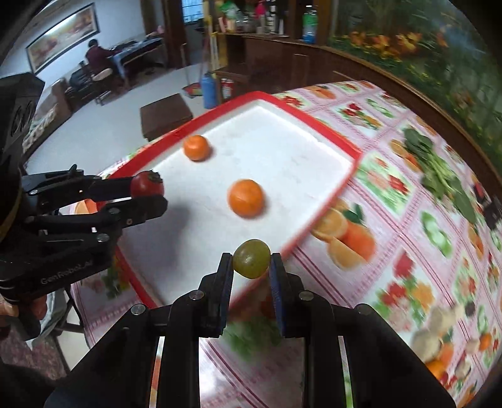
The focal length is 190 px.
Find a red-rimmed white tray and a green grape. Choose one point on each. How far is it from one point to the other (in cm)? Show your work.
Red-rimmed white tray: at (264, 141), depth ≈ 26.0 cm
Green grape: at (251, 257), depth ≈ 11.3 cm
Gap in the image plane ≈ 12.6 cm
Depth gap = 26.0 - 11.3 = 14.7 cm
Straight-line distance = sqrt(gap in the image plane^2 + depth gap^2) = sqrt(12.6^2 + 14.7^2) = 19.4 cm
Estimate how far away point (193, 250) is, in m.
0.180
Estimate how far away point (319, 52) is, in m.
0.931
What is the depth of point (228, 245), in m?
0.184
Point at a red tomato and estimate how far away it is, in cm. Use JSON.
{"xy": [147, 183], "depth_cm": 13.3}
